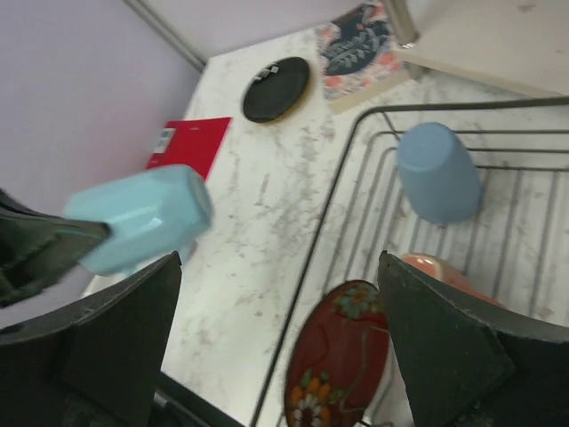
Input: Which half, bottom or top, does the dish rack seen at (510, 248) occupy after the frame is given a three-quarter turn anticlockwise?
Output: bottom
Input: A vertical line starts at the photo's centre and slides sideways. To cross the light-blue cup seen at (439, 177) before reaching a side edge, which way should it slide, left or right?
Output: right
